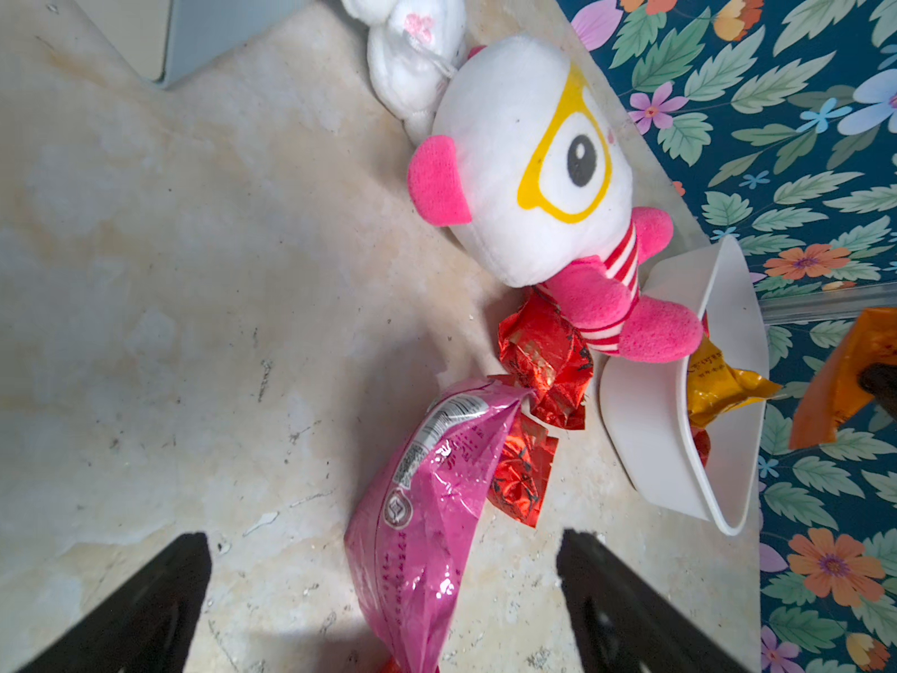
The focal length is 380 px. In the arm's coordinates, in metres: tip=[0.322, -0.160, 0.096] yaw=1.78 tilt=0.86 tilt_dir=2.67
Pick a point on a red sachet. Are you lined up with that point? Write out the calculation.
Red sachet: at (545, 356)
Where the gripper would land, going straight down: (279, 491)
Gap right in the picture ≈ 0.149 m
Gap up in the picture ≈ 0.060 m
Picture right, in the arm's axes = (cos(yaw), sin(yaw)) = (cos(1.78), sin(1.78)) = (-0.208, 0.978)
Picture up, in the arm's axes = (-sin(yaw), cos(yaw)) = (-0.978, -0.208)
Move = gap right × picture right + gap up × picture up = 0.149 × (-0.208, 0.978) + 0.060 × (-0.978, -0.208) = (-0.090, 0.133) m
Target = tip + move = (0.322, -0.160) + (-0.090, 0.133) = (0.232, -0.027) m
Distance to move = √((-0.090)² + 0.133²) = 0.161 m
Lined up (within 0.02 m)? 0.161 ≥ 0.02, so no
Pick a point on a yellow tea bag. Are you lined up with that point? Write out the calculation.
Yellow tea bag: at (721, 388)
Where the gripper would land, going straight down: (279, 491)
Gap right in the picture ≈ 0.276 m
Gap up in the picture ≈ 0.043 m
Picture right, in the arm's axes = (cos(yaw), sin(yaw)) = (cos(1.78), sin(1.78)) = (-0.208, 0.978)
Picture up, in the arm's axes = (-sin(yaw), cos(yaw)) = (-0.978, -0.208)
Move = gap right × picture right + gap up × picture up = 0.276 × (-0.208, 0.978) + 0.043 × (-0.978, -0.208) = (-0.099, 0.261) m
Target = tip + move = (0.322, -0.160) + (-0.099, 0.261) = (0.223, 0.101) m
Distance to move = √((-0.099)² + 0.261²) = 0.279 m
Lined up (within 0.02 m)? 0.279 ≥ 0.02, so no
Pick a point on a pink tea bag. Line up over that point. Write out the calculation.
Pink tea bag: at (415, 520)
Where the gripper would land, going straight down: (279, 491)
Gap right in the picture ≈ 0.041 m
Gap up in the picture ≈ -0.009 m
Picture right, in the arm's axes = (cos(yaw), sin(yaw)) = (cos(1.78), sin(1.78)) = (-0.208, 0.978)
Picture up, in the arm's axes = (-sin(yaw), cos(yaw)) = (-0.978, -0.208)
Move = gap right × picture right + gap up × picture up = 0.041 × (-0.208, 0.978) + (-0.009) × (-0.978, -0.208) = (0.000, 0.042) m
Target = tip + move = (0.322, -0.160) + (0.000, 0.042) = (0.322, -0.118) m
Distance to move = √(0.000² + 0.042²) = 0.042 m
Lined up before the move (within 0.02 m)? 0.042 ≥ 0.02, so no
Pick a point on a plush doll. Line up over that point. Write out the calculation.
Plush doll: at (519, 174)
Where the gripper would land, going straight down: (279, 491)
Gap right in the picture ≈ 0.073 m
Gap up in the picture ≈ 0.126 m
Picture right, in the arm's axes = (cos(yaw), sin(yaw)) = (cos(1.78), sin(1.78)) = (-0.208, 0.978)
Picture up, in the arm's axes = (-sin(yaw), cos(yaw)) = (-0.978, -0.208)
Move = gap right × picture right + gap up × picture up = 0.073 × (-0.208, 0.978) + 0.126 × (-0.978, -0.208) = (-0.138, 0.045) m
Target = tip + move = (0.322, -0.160) + (-0.138, 0.045) = (0.184, -0.115) m
Distance to move = √((-0.138)² + 0.045²) = 0.145 m
Lined up before the move (within 0.02 m)? 0.145 ≥ 0.02, so no
